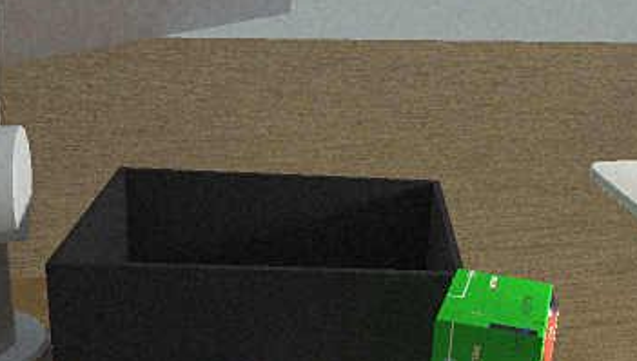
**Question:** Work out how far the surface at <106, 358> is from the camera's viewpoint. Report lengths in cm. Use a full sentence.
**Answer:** Relative to the camera, the surface at <106, 358> sits at a depth of 65.1 centimetres.

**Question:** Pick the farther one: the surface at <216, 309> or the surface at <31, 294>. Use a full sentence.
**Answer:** In this photo, of the surface at <216, 309> and the surface at <31, 294>, the more distant one is the surface at <31, 294>.

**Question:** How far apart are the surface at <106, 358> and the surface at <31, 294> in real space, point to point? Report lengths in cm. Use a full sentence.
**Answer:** The distance of the surface at <106, 358> from the surface at <31, 294> is about 31.5 centimetres.

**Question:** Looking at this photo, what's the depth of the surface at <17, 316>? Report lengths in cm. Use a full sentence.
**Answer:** The z-distance from the camera to the surface at <17, 316> is 82.1 centimetres.

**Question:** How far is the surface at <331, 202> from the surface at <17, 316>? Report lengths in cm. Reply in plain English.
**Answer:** Straight-line distance, the surface at <331, 202> to the surface at <17, 316>: 30.4 centimetres.

